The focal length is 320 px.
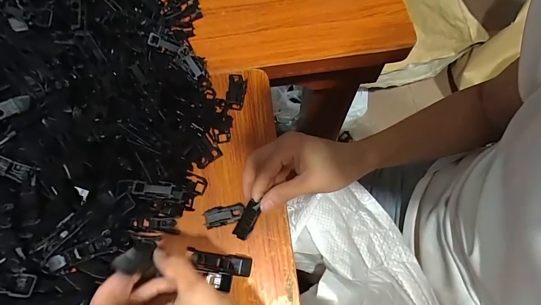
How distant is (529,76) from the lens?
0.276 meters

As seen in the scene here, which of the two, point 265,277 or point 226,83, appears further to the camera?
point 226,83

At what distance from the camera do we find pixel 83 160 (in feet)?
1.048

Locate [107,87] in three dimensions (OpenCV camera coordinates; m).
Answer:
(-0.171, -0.068, 0.339)

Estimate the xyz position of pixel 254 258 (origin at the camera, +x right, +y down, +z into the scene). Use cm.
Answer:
(-1.7, 11.1, 34.2)

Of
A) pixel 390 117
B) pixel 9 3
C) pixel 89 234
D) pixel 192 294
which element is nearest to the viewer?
pixel 192 294

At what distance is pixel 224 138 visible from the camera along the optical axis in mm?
384

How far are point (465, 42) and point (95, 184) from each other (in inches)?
41.66

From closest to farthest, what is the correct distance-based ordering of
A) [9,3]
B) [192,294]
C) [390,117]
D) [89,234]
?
1. [192,294]
2. [89,234]
3. [9,3]
4. [390,117]

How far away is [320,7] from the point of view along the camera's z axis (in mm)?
439

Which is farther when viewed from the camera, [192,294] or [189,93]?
[189,93]

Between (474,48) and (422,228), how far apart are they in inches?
31.70

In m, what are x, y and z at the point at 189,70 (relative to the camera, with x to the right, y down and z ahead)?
(-0.096, -0.097, 0.382)

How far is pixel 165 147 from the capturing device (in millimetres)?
334

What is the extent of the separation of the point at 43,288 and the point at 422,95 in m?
1.098

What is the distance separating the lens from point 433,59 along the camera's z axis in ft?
3.347

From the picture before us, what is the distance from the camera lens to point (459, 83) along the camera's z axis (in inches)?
37.69

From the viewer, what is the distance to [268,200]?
0.309 m

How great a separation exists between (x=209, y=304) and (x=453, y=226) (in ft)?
0.838

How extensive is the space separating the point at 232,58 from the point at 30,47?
0.709 ft

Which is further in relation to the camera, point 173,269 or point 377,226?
point 377,226

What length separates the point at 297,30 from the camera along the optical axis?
43.3 centimetres

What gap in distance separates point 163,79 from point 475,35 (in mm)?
960
